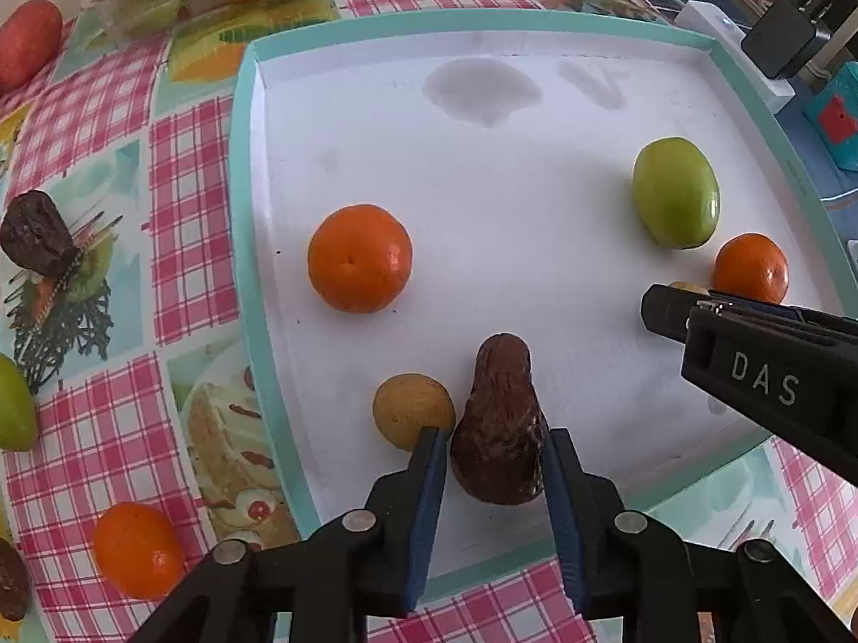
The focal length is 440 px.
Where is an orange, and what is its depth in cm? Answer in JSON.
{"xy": [358, 257], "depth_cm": 12.9}
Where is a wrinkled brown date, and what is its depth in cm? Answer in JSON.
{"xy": [499, 427], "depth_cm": 12.3}
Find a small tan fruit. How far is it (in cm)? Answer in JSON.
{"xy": [411, 409], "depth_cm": 12.6}
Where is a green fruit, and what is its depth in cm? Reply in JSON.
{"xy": [676, 192], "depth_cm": 16.2}
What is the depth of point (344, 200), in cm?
16.2
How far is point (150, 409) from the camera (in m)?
0.128
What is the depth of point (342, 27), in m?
0.158
